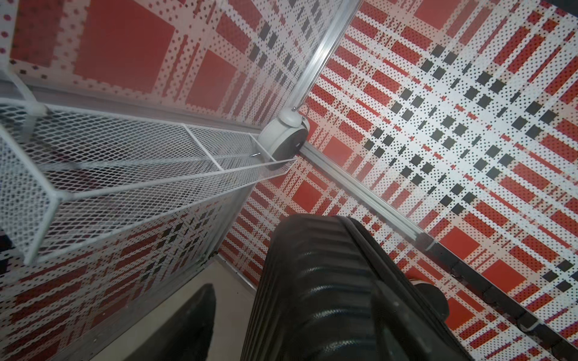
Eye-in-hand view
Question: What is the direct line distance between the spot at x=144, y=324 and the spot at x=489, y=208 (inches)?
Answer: 31.1 in

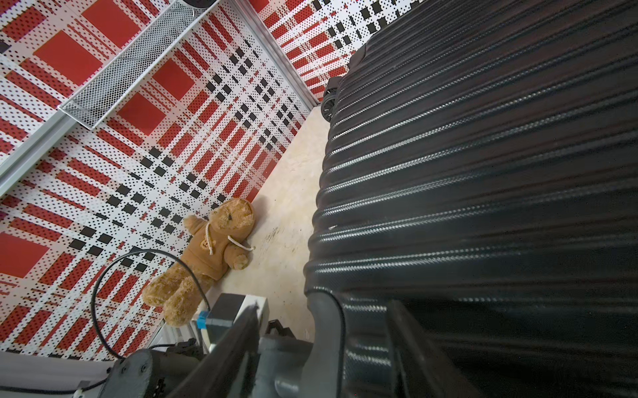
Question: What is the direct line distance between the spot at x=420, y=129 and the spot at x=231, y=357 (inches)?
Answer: 6.7 in

